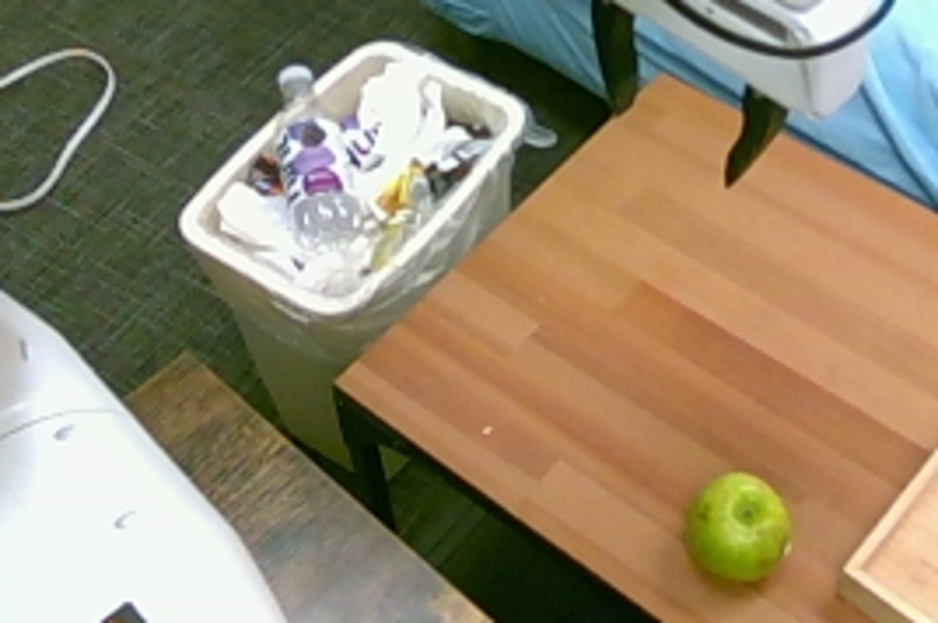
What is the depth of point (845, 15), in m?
0.690
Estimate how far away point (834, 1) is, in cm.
68.4
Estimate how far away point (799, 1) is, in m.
0.679
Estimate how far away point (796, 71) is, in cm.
71.9
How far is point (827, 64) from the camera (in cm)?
69.7
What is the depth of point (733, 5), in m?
0.727
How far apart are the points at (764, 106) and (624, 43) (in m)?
0.103
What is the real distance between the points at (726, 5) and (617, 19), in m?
0.100
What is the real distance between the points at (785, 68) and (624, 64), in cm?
13.6
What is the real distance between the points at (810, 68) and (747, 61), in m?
0.044
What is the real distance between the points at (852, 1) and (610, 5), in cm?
16.7
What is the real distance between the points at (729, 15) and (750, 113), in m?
0.068
